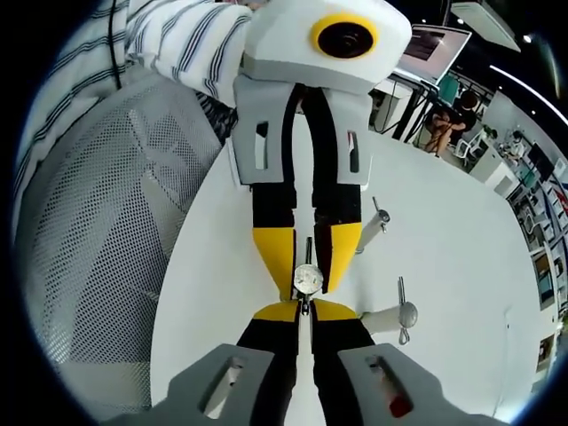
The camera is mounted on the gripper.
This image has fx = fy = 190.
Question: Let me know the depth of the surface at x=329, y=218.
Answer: 10 cm

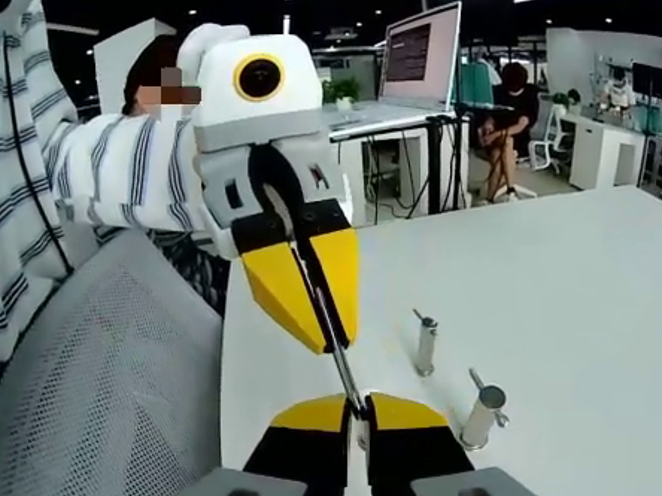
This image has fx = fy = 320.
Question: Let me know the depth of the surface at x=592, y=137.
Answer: 219 cm

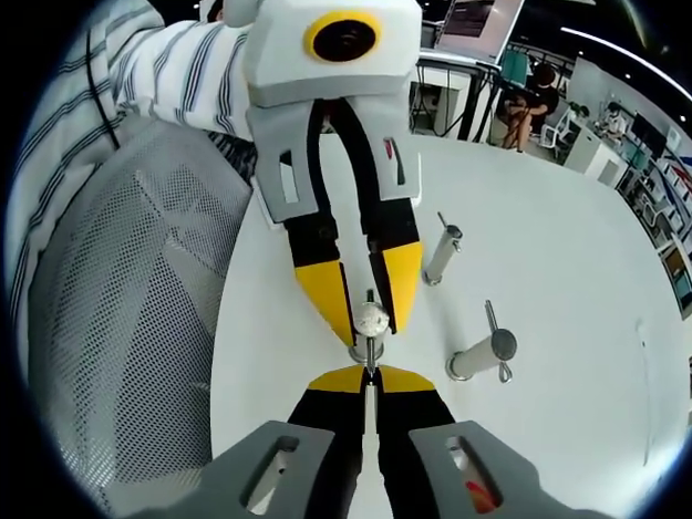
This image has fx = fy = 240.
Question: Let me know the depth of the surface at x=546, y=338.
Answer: 16 cm

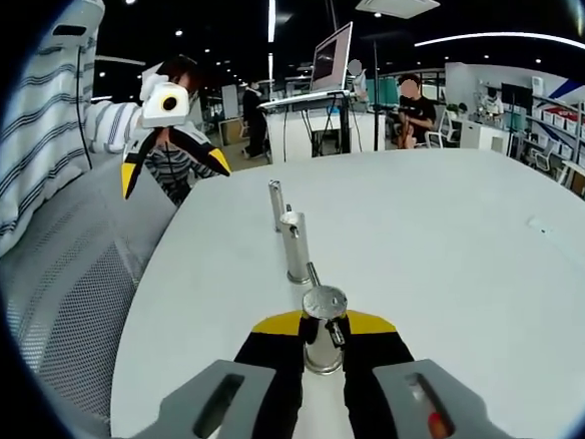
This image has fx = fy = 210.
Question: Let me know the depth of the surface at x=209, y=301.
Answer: 18 cm

